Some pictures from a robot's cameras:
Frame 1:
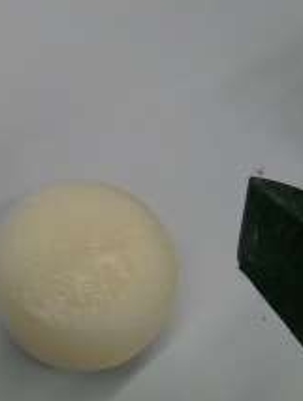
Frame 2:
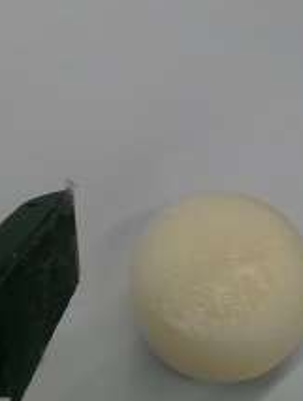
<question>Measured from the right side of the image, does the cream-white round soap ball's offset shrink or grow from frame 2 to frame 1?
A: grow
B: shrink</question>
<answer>A</answer>
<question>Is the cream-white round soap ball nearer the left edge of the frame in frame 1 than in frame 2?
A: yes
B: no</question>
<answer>A</answer>
